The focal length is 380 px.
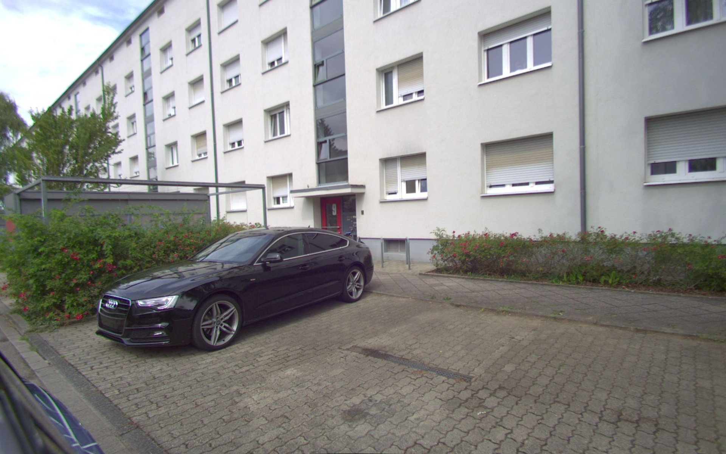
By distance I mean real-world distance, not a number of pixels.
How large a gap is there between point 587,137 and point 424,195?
4.43 meters

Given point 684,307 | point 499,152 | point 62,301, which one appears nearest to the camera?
point 684,307

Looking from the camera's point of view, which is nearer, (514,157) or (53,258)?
(53,258)

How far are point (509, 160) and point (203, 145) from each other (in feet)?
53.3

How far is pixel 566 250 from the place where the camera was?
7.54 meters

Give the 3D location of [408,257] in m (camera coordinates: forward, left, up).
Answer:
(9.84, -1.34, -0.80)

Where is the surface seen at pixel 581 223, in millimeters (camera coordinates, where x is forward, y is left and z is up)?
(8406, -4999, 53)

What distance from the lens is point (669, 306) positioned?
5.65 m

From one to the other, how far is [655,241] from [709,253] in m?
1.80

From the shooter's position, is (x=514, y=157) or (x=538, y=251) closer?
(x=538, y=251)

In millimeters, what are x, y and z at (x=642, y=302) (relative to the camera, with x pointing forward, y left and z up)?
(5922, -4472, -1177)

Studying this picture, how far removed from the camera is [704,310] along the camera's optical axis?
17.1ft

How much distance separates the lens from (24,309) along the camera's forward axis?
7.05 metres

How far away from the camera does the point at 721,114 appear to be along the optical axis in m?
7.08

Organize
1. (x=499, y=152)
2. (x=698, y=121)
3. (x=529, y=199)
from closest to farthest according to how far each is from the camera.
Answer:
(x=698, y=121), (x=529, y=199), (x=499, y=152)

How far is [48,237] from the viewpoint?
245 inches

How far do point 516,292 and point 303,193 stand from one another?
8372 millimetres

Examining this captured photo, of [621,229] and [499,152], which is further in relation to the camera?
[499,152]

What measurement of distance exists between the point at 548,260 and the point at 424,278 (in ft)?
9.55

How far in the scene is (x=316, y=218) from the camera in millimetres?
14318

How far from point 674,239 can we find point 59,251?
10641mm

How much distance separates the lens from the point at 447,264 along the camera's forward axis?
30.2 ft

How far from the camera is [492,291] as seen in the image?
7281 millimetres
